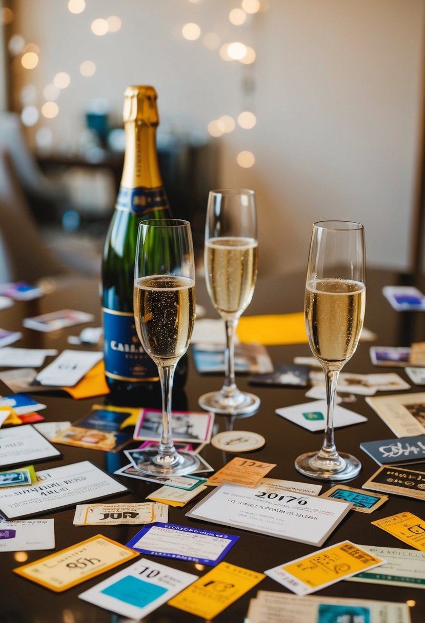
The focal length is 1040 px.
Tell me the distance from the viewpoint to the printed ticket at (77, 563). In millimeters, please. 752
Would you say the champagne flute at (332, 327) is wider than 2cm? Yep.
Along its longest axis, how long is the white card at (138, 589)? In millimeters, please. 82
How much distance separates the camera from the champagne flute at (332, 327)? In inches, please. 34.8
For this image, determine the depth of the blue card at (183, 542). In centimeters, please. 78.1
